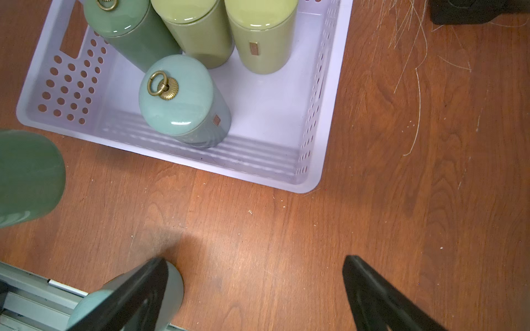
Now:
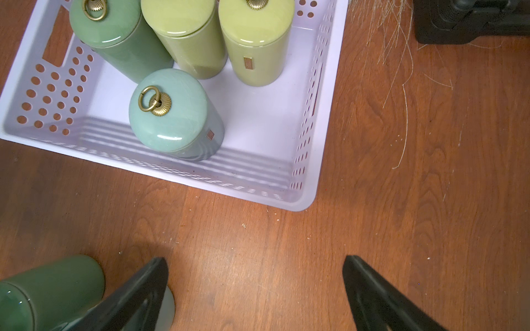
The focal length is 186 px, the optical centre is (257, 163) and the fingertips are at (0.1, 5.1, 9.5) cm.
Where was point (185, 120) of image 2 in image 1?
[192, 105]
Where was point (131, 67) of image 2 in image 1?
[142, 57]
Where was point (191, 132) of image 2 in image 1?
[197, 117]
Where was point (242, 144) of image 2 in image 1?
[248, 132]
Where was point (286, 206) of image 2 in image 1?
[292, 188]
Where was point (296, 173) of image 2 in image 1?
[302, 159]
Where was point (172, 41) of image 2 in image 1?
[179, 28]
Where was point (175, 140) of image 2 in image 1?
[183, 124]
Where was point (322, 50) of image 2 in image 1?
[329, 32]
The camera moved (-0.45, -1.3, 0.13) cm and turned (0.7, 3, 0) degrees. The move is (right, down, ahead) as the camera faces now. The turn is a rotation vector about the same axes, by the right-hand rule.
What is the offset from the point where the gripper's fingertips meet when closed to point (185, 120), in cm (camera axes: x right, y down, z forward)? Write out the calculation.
Match in image 1: (192, 105)
Lens distortion: small, but non-square pixels can throw off triangulation
Depth by eye ≈ 17.4 cm
Right of the camera ≈ -6.8 cm
Down from the camera ≈ -3.7 cm
From the fingertips = (right, down, depth) − fingertips = (-6.8, -3.7, 17.4) − (0.1, 5.1, 9.5) = (-6.9, -8.8, 7.9) cm
Between the fingers? no
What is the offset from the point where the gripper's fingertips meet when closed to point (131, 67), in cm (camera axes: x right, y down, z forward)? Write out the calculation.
Match in image 1: (142, 57)
Lens distortion: small, but non-square pixels can throw off triangulation
Depth by eye ≈ 23.4 cm
Right of the camera ≈ -15.9 cm
Down from the camera ≈ -11.3 cm
From the fingertips = (right, down, depth) − fingertips = (-15.9, -11.3, 23.4) − (0.1, 5.1, 9.5) = (-16.0, -16.4, 13.9) cm
Between the fingers? no
